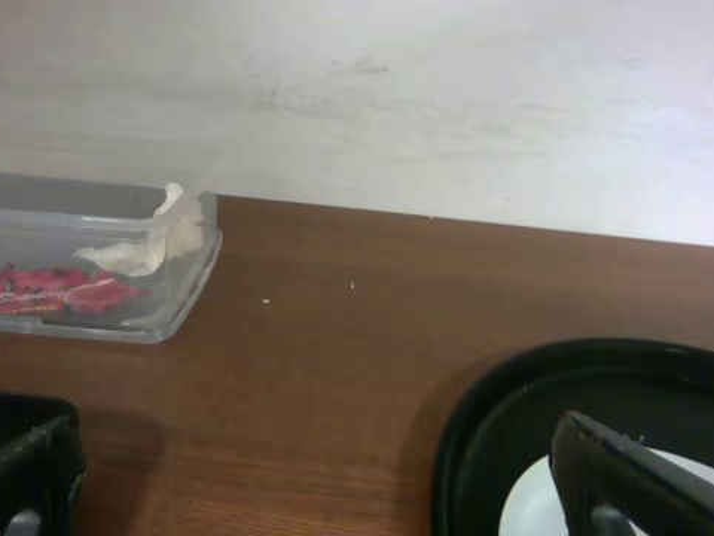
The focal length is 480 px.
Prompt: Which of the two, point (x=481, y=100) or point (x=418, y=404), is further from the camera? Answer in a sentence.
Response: Of point (x=481, y=100) and point (x=418, y=404), the camera is farther from point (x=481, y=100).

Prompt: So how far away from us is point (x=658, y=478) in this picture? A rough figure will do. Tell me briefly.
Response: From the lens, point (x=658, y=478) is about 7 centimetres away.

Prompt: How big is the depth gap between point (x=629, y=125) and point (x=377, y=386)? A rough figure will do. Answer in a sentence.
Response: Relative to the camera, point (x=629, y=125) is deeper than point (x=377, y=386) by 21 centimetres.

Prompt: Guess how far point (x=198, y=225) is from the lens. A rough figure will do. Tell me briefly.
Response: The photo places point (x=198, y=225) at a depth of 42 centimetres.

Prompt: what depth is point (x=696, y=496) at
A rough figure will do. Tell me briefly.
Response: Point (x=696, y=496) sits 7 centimetres from the camera.

